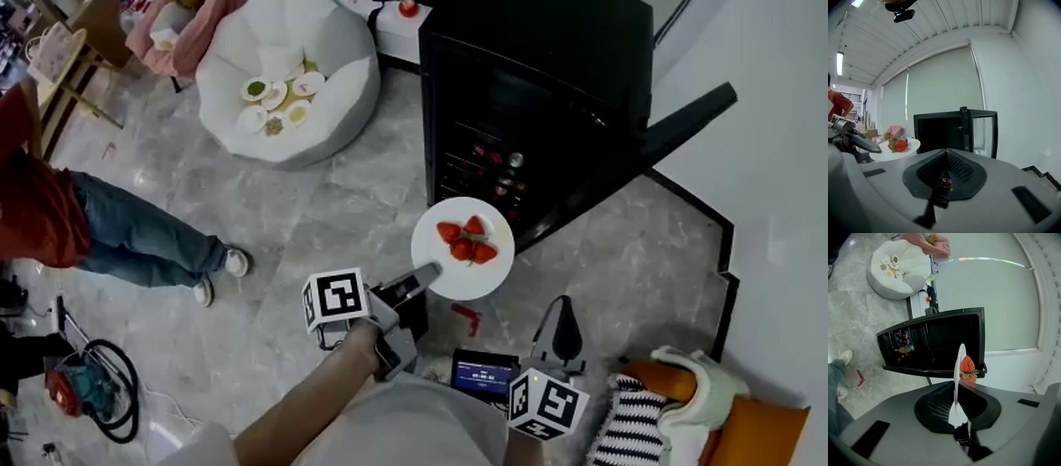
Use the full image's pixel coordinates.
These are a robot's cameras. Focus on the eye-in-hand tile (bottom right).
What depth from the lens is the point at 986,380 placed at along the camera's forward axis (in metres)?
1.114

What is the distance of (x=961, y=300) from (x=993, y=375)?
1412 millimetres

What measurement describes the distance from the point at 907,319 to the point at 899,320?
0.526ft

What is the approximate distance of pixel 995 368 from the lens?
95.8 cm

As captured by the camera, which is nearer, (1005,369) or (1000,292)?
(1000,292)

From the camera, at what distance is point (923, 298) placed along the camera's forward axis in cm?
87.0

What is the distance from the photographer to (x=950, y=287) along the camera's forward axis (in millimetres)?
872

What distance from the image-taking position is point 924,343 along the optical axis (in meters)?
0.752

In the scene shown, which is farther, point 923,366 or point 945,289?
point 945,289

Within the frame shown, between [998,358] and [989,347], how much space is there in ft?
0.876

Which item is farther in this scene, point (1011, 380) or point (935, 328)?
point (1011, 380)

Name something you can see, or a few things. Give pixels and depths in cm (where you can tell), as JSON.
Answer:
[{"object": "strawberry", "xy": [967, 366], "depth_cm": 13.1}, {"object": "fridge", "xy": [933, 339], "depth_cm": 70.3}, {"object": "plate", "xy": [957, 382]}]

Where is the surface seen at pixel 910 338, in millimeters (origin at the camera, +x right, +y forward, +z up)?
(-387, 745, 123)

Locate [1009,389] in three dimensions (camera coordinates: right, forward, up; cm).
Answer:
(149.3, 104.3, -98.4)

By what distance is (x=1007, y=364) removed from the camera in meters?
0.858

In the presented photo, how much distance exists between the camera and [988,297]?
2.472ft

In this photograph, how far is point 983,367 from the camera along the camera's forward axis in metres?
0.356

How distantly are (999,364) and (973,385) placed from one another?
1.224 m
